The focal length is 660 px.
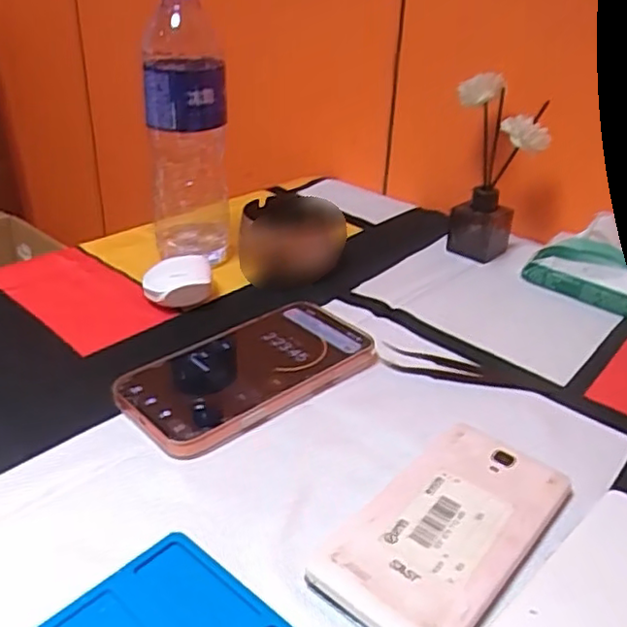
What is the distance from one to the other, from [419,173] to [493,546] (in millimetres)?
584

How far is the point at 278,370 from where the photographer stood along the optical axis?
424mm

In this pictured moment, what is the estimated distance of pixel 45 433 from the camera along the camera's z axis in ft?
1.229

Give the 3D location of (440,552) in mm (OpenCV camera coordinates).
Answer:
(58, 110, 303)

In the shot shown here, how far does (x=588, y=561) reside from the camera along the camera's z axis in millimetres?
307

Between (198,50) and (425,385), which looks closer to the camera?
(425,385)

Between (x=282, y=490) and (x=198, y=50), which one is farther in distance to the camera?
(x=198, y=50)

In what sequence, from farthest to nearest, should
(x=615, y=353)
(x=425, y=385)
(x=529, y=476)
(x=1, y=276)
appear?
(x=1, y=276), (x=615, y=353), (x=425, y=385), (x=529, y=476)

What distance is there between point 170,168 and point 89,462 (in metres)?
0.256

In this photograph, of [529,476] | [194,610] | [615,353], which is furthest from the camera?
[615,353]

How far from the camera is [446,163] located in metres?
0.828

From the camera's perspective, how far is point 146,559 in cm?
30.4

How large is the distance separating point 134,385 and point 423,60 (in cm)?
48.8

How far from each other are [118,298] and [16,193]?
2.667 ft

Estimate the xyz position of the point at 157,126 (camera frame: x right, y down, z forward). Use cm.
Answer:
(-12.1, -14.5, 50.9)

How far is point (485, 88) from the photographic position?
23.30 inches

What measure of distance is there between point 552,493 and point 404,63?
1.641 ft

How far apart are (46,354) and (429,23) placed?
1.600 ft

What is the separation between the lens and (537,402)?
1.409 ft

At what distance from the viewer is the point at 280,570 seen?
11.83 inches

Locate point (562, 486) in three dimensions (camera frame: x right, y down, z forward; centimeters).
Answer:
(13.1, 9.1, 34.7)

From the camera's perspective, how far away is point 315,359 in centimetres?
43.4
